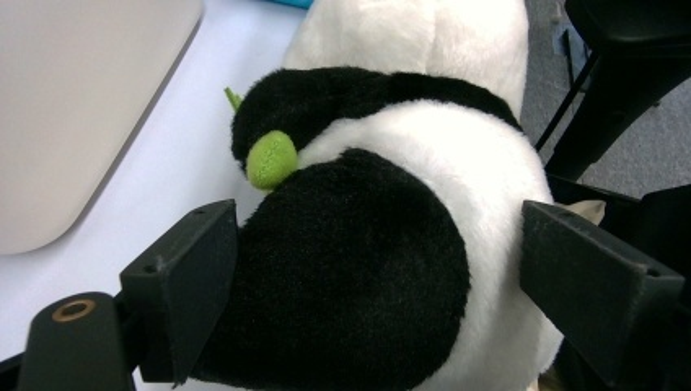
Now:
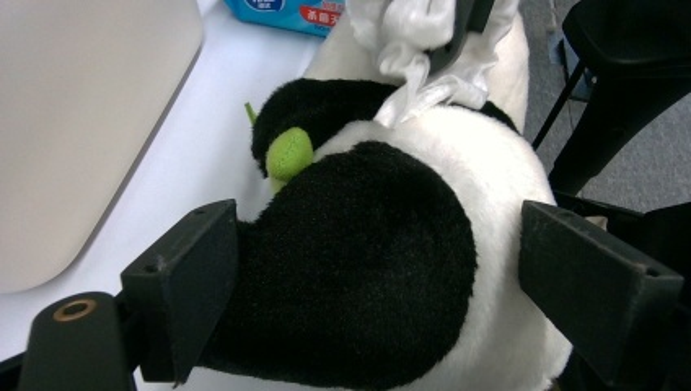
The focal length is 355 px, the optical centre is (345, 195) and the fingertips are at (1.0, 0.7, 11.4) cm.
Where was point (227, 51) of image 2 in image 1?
[226, 24]
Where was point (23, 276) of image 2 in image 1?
[22, 238]
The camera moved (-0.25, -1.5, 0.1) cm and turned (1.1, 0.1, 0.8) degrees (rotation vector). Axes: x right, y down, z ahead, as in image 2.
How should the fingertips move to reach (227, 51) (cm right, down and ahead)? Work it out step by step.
Same point in image 1: (226, 24)
Lens distortion: small
With the camera's turn undone = (226, 24) rotated by (-1.1, -0.1, -0.8) degrees = (224, 34)
Parallax in y = 34 − 51 = -17 px
Pixels from centre = 34 − 195 = -161 px
Depth = (focal length × move down − pixels from centre × move ahead) ÷ parallax = (355 × (-1.5) − (-161) × 0.1) ÷ (-17) = (-532.5 − (-16.1)) ÷ (-17) = -516.4 ÷ (-17) = 30.4 cm
Right of the camera ≈ -10.2 cm
Down from the camera ≈ -12.5 cm
Offset = (right, down, depth) − fingertips = (-10.2, -12.5, 30.4) − (1.0, 0.7, 11.4) = (-11.2, -13.2, 19.0) cm
Would closing now pinch that exact spot? no
